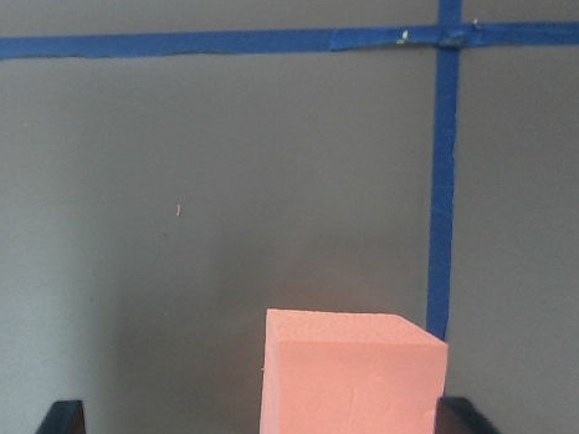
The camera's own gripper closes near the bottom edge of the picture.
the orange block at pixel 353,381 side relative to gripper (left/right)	right
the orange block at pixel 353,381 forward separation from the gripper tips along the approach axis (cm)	5
